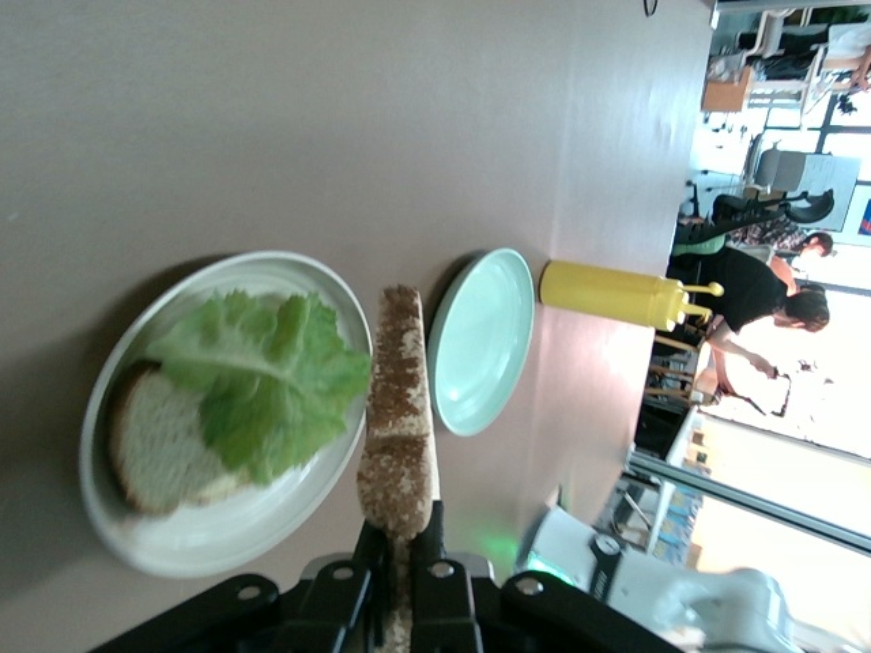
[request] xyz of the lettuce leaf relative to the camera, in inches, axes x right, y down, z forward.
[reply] [-3.6, 1.0, 12.0]
